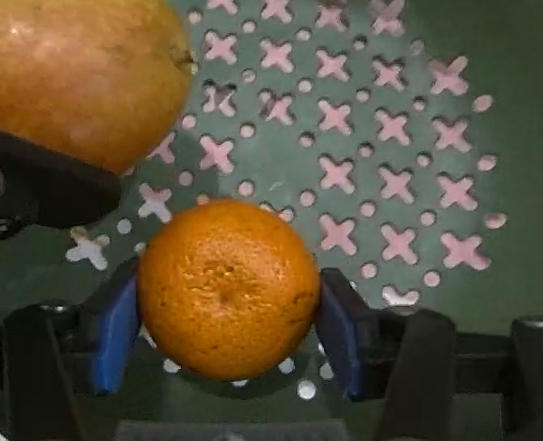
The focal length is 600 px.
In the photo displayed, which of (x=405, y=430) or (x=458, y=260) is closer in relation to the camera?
(x=405, y=430)

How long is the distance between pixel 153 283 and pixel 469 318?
9.7cm

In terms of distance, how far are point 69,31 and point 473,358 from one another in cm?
10.3

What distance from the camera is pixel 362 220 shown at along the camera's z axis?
0.198 meters

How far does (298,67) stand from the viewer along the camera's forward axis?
20.8cm

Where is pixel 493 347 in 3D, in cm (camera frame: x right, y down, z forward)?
(3.6, 2.1, 9.4)

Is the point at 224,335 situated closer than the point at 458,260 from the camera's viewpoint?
Yes

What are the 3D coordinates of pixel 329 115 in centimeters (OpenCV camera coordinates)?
(2.0, -3.5, 20.5)

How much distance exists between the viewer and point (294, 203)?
0.200 meters

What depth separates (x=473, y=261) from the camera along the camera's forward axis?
7.34 inches

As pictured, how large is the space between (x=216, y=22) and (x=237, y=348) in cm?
12.6

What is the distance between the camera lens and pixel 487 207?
189 millimetres

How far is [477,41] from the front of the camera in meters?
0.187

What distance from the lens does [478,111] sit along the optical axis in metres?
0.193

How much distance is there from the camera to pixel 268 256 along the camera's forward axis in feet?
0.439

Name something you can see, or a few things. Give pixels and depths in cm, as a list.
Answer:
- round orange mandarin (229, 291): 13.1 cm

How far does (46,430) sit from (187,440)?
0.056 feet
